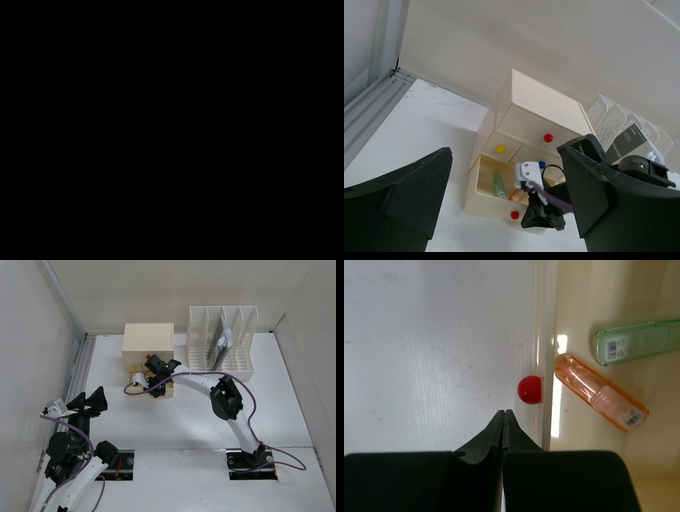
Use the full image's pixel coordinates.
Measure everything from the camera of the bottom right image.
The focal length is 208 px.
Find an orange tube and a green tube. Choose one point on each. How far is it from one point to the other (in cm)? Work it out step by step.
Orange tube: pixel (601, 394), depth ~ 17.2 cm
Green tube: pixel (638, 341), depth ~ 15.8 cm
Offset in the image plane ~ 4.7 cm
Depth offset = 17.2 - 15.8 = 1.4 cm
Total distance = sqrt(offset in the image plane**2 + depth offset**2) = sqrt(4.7**2 + 1.4**2) = 4.9 cm
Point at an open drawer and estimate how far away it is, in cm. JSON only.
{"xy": [591, 302], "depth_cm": 15.2}
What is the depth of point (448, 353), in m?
0.17
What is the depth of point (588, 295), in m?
0.15
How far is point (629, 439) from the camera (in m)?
0.19
